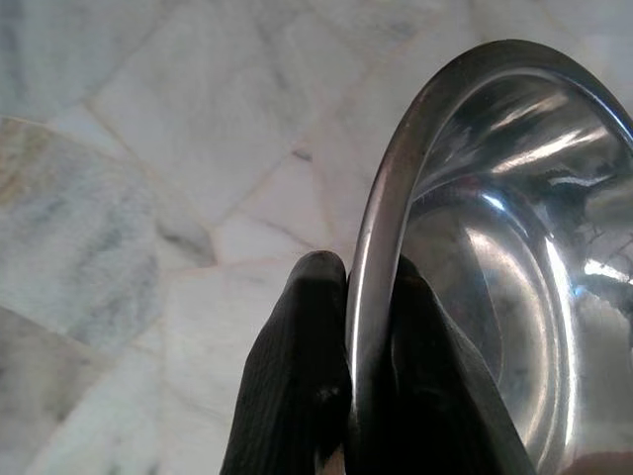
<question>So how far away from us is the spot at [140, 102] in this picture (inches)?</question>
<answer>Estimated at 29.6 in.</answer>
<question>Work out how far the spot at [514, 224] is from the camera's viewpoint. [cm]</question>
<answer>About 15.8 cm from the camera.</answer>
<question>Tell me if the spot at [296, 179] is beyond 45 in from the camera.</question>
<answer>No</answer>
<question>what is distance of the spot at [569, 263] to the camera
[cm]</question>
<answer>16.4 cm or so.</answer>
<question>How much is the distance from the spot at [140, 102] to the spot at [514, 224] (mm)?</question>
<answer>~767 mm</answer>
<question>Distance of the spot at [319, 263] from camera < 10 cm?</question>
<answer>Yes</answer>
